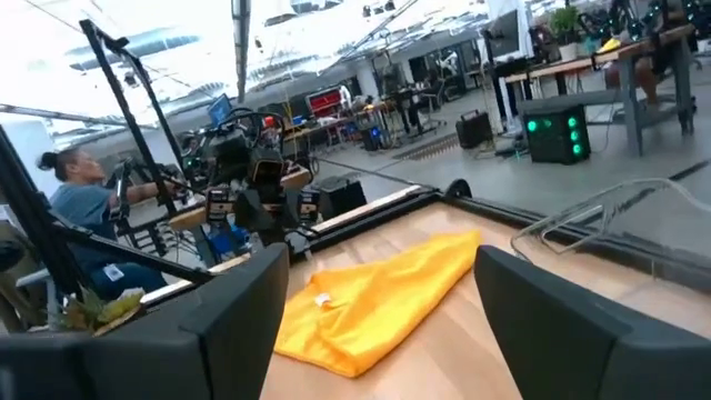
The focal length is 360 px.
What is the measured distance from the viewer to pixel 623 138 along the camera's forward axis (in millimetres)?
3453

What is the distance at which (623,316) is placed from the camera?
0.207 feet

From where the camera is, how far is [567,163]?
3360mm

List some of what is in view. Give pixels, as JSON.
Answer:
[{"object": "person", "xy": [78, 200]}]

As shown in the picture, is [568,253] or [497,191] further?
[497,191]

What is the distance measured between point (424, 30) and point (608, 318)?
585.9 cm

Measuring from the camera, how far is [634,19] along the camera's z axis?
3034 millimetres

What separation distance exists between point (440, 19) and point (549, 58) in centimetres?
229.3

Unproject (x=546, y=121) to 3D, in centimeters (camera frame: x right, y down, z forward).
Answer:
(178.5, -74.4, 336.5)

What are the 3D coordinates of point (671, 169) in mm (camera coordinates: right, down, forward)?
(2284, -226, 2578)

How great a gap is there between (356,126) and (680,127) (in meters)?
3.78

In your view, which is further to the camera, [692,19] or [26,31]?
[26,31]

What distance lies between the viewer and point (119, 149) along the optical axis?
443.1cm

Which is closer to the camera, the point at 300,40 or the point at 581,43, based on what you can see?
the point at 581,43

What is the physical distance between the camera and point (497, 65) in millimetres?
4059

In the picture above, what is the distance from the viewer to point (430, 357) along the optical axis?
0.36 meters

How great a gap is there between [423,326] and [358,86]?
5.34 metres

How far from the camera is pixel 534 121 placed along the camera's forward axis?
346.8 cm
